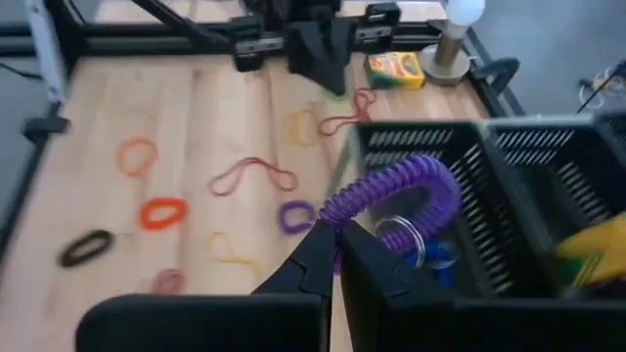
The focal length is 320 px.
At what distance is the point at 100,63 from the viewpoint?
0.56m

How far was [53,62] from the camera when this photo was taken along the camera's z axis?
49.5 cm

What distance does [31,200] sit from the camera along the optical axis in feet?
1.36

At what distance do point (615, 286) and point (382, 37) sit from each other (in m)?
0.30

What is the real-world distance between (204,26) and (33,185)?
39.0 cm

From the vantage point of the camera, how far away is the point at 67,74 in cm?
53.8

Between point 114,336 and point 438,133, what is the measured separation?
279 millimetres

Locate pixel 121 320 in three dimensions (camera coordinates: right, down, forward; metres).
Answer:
(-0.021, 0.016, 0.034)

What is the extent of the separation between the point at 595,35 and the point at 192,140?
9.749 ft

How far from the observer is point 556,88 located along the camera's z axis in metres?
1.91

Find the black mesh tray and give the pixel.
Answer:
(561, 186)

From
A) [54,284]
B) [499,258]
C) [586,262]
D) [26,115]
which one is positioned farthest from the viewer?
[26,115]

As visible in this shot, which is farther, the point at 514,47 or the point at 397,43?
the point at 514,47

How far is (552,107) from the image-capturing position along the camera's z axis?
1.81 meters

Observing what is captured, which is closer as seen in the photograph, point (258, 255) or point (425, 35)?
point (258, 255)

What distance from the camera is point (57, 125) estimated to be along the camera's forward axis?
47.5 cm

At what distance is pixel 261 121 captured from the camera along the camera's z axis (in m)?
0.52

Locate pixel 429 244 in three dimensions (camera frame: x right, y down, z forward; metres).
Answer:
(0.095, 0.053, 0.251)
